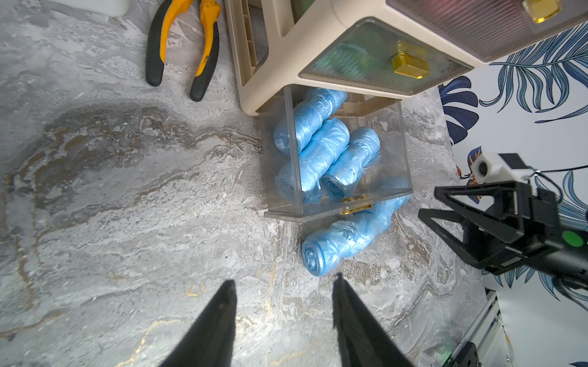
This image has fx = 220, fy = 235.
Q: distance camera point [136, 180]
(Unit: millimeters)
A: Roughly 172 millimeters
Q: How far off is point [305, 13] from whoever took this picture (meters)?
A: Roughly 0.132 meters
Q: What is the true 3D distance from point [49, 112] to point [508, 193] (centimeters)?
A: Roughly 43.4 centimeters
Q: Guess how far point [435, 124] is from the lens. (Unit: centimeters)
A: Roughly 53.7 centimeters
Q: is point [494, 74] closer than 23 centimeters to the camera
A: Nope
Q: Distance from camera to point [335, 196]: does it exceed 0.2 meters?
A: Yep
